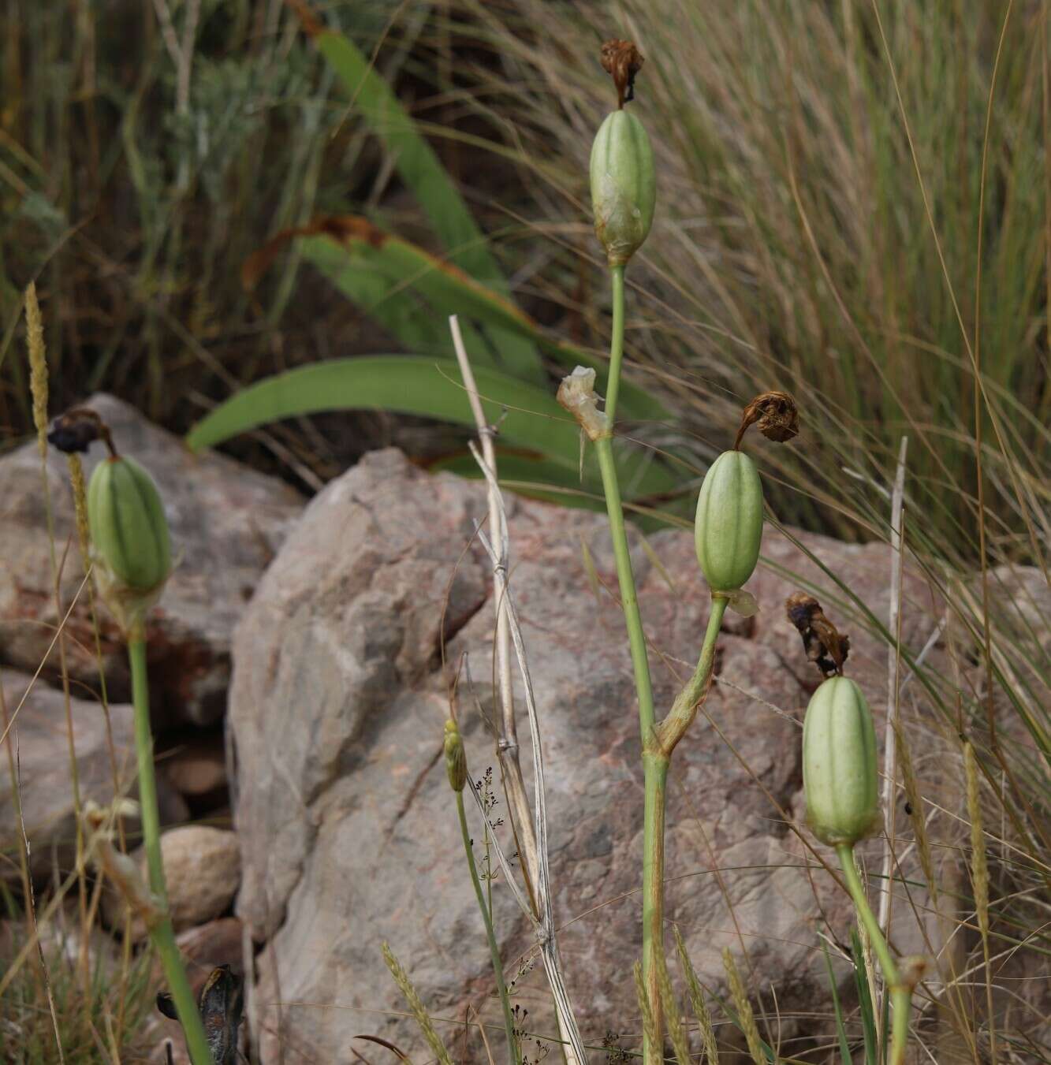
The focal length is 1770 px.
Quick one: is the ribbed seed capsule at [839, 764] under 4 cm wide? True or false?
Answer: true
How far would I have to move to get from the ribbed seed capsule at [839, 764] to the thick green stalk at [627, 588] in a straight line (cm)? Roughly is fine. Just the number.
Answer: 9
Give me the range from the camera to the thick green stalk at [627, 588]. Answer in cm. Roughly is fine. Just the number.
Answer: 57
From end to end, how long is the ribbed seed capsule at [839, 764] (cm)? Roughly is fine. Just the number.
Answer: 5
